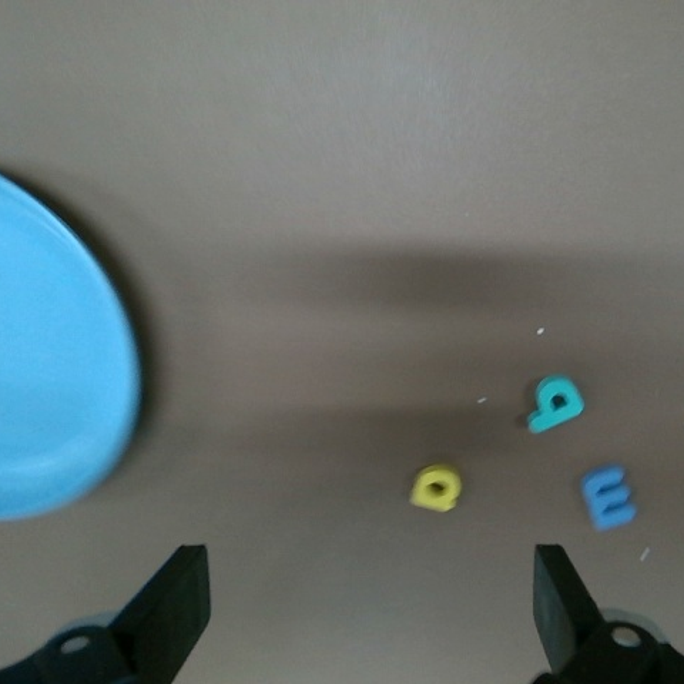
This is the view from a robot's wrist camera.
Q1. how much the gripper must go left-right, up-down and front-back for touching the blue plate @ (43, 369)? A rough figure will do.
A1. 19 cm to the left, 4 cm up, 14 cm forward.

